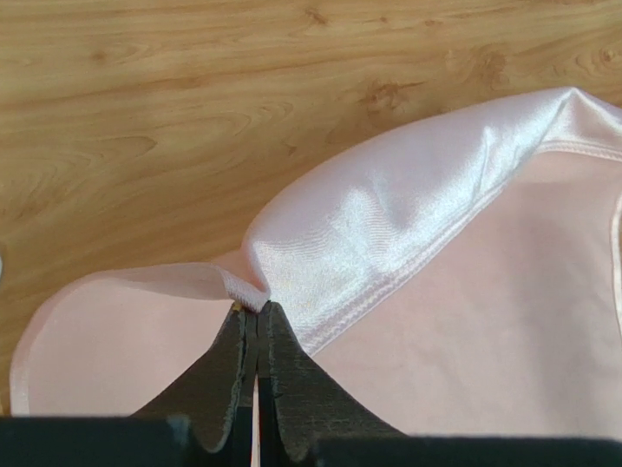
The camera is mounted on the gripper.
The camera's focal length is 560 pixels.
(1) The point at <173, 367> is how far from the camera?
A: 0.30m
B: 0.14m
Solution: A
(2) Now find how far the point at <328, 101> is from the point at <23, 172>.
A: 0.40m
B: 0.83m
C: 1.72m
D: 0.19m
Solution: D
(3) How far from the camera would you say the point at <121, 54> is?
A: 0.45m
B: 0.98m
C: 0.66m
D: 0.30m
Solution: D
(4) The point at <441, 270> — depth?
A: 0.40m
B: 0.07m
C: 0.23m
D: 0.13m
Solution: A
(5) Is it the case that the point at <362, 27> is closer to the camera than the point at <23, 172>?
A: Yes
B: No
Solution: B
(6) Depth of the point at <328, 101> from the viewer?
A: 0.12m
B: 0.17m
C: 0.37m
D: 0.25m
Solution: C
